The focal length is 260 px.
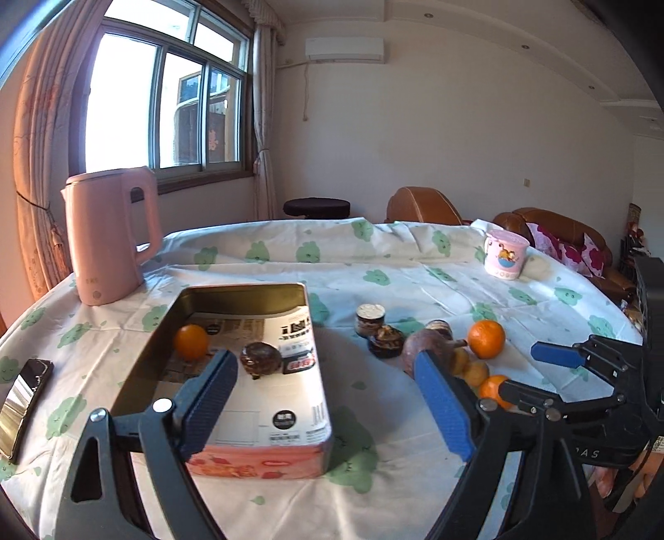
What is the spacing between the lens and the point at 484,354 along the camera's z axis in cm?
22.5

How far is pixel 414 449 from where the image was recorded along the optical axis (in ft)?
0.49

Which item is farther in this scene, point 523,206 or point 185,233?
point 523,206

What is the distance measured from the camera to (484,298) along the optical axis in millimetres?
346

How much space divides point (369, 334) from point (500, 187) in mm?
2806

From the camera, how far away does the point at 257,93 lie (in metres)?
1.75

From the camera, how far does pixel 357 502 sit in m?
0.11

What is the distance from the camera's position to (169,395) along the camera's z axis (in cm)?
17.8

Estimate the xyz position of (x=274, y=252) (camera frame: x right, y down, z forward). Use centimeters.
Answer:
(-9.0, -5.7, 44.9)

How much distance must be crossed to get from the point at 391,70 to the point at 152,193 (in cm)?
265.3

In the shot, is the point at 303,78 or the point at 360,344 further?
the point at 303,78

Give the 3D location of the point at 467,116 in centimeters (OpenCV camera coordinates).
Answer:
(145.1, -171.0, 185.7)

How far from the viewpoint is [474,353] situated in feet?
0.77

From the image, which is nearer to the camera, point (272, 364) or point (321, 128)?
point (272, 364)

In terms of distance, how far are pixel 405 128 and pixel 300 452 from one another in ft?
8.74

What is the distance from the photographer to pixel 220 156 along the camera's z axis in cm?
184.6

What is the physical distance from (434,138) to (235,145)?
1.92 m
